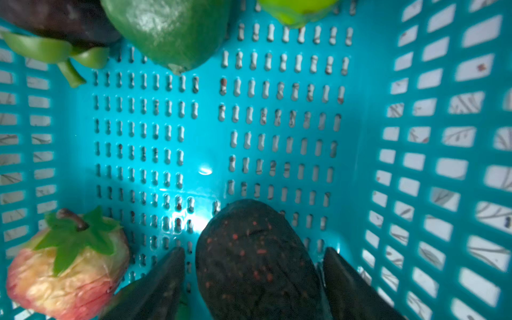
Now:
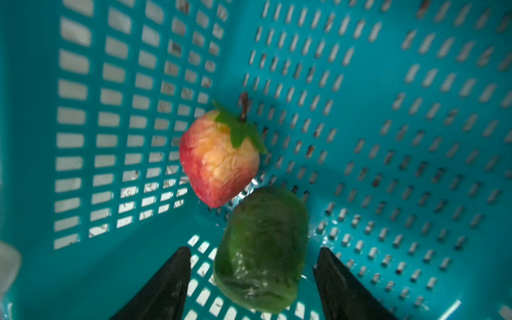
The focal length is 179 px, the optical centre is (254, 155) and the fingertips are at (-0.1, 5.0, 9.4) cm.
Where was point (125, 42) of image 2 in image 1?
out of view
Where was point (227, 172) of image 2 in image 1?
[63, 298]
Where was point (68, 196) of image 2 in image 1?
out of view
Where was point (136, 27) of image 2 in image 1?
out of view
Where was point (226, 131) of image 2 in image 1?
[53, 254]
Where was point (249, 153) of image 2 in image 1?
[93, 262]
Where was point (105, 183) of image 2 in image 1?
out of view
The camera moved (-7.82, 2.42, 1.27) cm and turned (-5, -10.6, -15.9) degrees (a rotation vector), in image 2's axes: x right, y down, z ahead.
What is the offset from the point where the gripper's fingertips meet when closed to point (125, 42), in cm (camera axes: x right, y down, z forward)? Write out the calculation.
In image 1: out of view, so can't triangulate
Depth ≈ 8.2 cm
Right of the camera ≈ -5.9 cm
Down from the camera ≈ -4.9 cm
From the fingertips = (right, down, depth) − fingertips = (-5.9, -4.9, 8.2) − (-0.1, 5.0, 9.4) = (-5.8, -9.9, -1.2) cm
Between the fingers? no
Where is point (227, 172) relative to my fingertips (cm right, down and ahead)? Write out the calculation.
In image 1: (63, 298)
Lens distortion: small
With the camera's turn undone = (63, 298) rotated by (5, 10.6, 15.9) degrees = (107, 213)
Shift in x = 107 − 227 = -120 px
Pixels from centre = 107 − 254 = -147 px
Depth = (focal length × move right − pixels from centre × move ahead) ÷ shift = (179 × (-7.82) − (-147) × 1.27) ÷ (-120) = (-1399.78 − (-186.69)) ÷ (-120) = -1213.09 ÷ (-120) = 10.1 cm
Right of the camera = (x − centre x) × depth ÷ focal length = (227 − 254) × 10.1 ÷ 179 = -1.5 cm
Down from the camera = (y − centre y) × depth ÷ focal length = (172 − 155) × 10.1 ÷ 179 = 1.0 cm
From the fingertips = (right, down, depth) − fingertips = (-1.5, 1.0, 10.1) − (-0.1, 5.0, 9.4) = (-1.4, -4.0, 0.7) cm
Between the fingers? no
